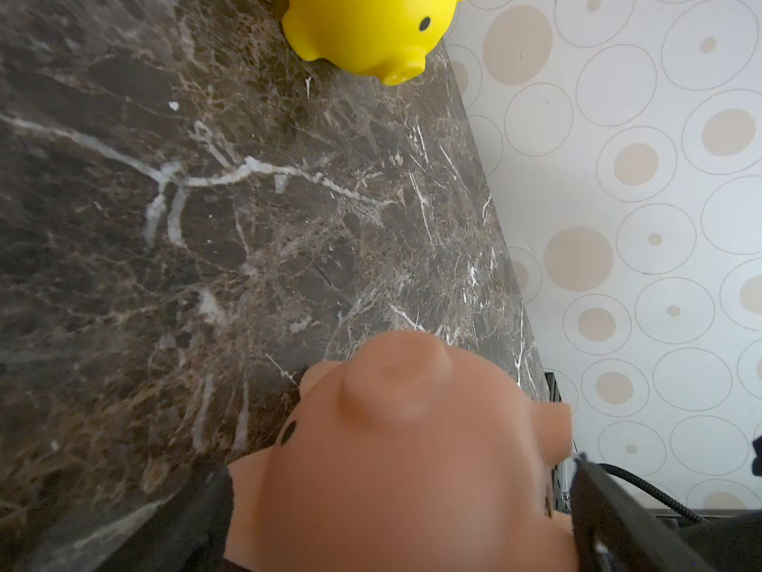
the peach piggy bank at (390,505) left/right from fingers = 0.2 cm left.
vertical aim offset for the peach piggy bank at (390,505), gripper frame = 0.3 cm down.
